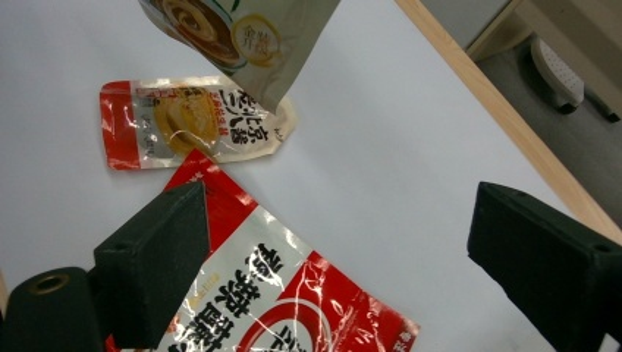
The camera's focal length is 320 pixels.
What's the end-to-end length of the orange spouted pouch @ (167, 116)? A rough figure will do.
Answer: About 159 mm
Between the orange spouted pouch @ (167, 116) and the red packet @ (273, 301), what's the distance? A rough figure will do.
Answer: About 166 mm
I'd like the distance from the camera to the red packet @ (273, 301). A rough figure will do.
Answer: About 234 mm
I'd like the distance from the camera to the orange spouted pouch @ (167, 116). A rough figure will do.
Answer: About 255 mm
